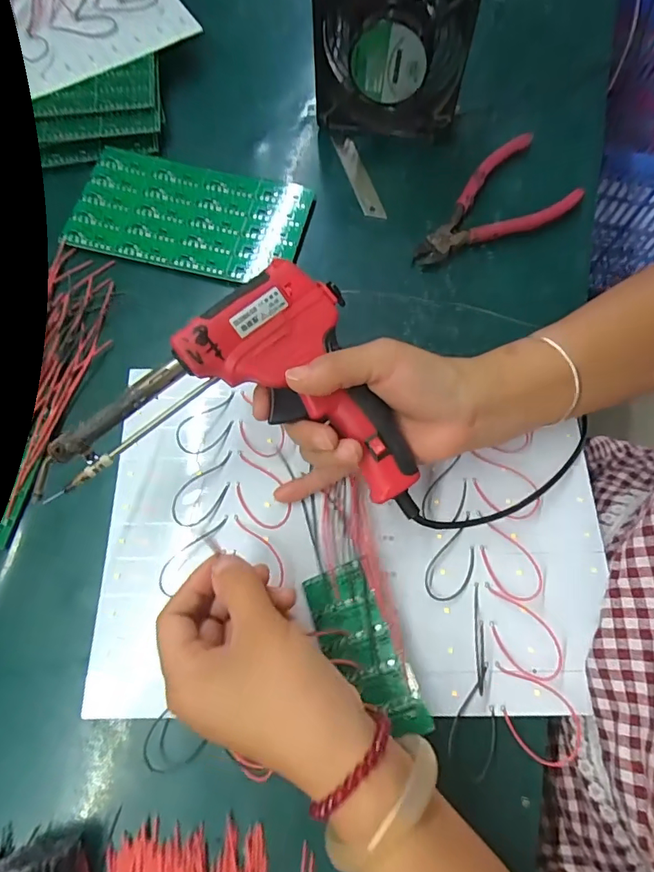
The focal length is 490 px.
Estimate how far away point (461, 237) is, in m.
0.406
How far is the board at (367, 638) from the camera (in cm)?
28.8
